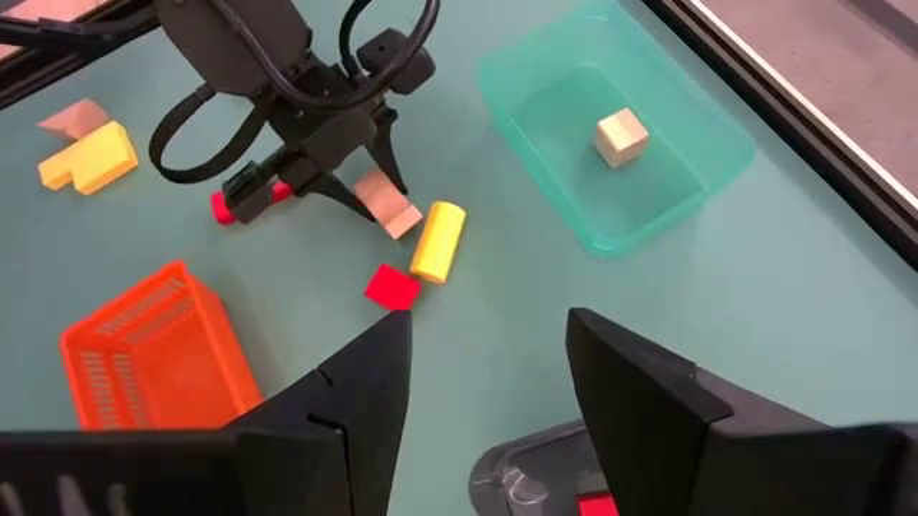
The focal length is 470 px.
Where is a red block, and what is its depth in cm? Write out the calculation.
Pixel: (393, 288)
Edge pixels: (371, 278), (413, 300)
Span in the image = √((413 - 371)² + (300 - 278)²) = 47 px
Actual span ≈ 3.9 cm
Distance from the camera = focal length · actual span / span in the image = 470 · 3.9 / 47 = 39.0 cm
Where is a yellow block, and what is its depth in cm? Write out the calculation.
Pixel: (435, 251)
Edge pixels: (426, 278), (451, 203)
Span in the image = √((451 - 426)² + (278 - 203)²) = 79 px
Actual span ≈ 6.4 cm
Distance from the camera = focal length · actual span / span in the image = 470 · 6.4 / 79 = 38.1 cm
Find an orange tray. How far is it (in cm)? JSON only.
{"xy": [154, 359], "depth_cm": 40.1}
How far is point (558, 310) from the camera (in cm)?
36.1
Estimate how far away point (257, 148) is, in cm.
46.1
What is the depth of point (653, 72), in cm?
37.2
